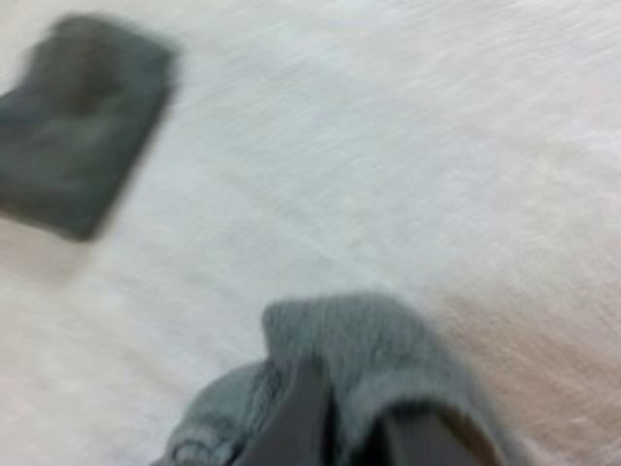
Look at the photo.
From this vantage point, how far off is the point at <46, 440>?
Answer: The point at <46, 440> sits about 36.8 centimeters away.
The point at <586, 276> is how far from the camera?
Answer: Close to 30.7 centimeters.
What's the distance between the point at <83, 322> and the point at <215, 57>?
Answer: I get 20.4 centimeters.
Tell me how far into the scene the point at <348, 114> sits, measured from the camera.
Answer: About 38.1 centimeters.
